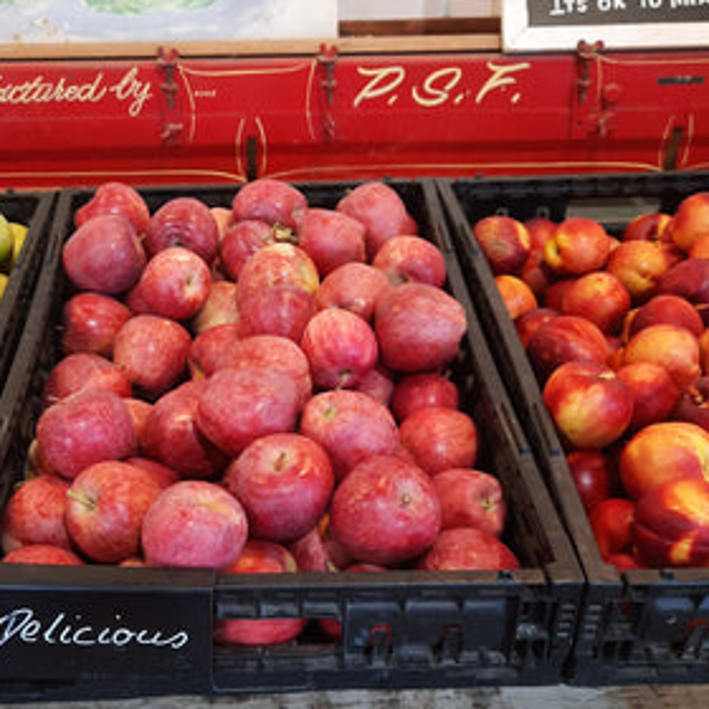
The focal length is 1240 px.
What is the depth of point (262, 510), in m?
0.842
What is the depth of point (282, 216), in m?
1.151
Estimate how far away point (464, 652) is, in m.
0.808
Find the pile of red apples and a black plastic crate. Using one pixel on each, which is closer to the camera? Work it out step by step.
Pile of red apples: at (254, 396), depth: about 88.2 cm
Black plastic crate: at (186, 603), depth: about 76.3 cm
Depths: 76.3 < 88.2
Closer: black plastic crate
